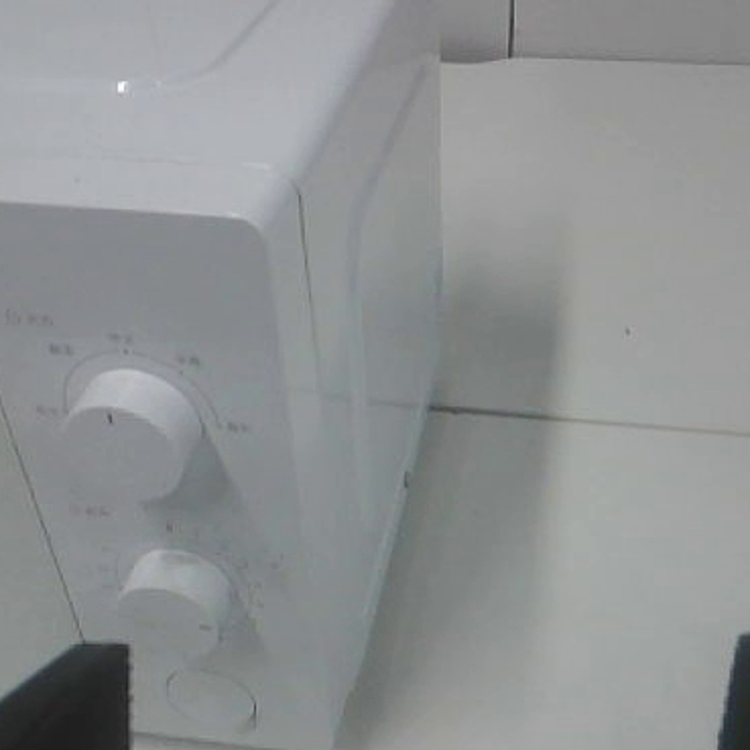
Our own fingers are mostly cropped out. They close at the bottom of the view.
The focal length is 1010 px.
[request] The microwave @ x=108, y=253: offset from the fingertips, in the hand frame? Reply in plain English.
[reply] Head 8.3 cm left, 2.3 cm up and 17.9 cm forward.
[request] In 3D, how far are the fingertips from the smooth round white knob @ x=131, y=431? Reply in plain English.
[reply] Distance is 19.7 cm.
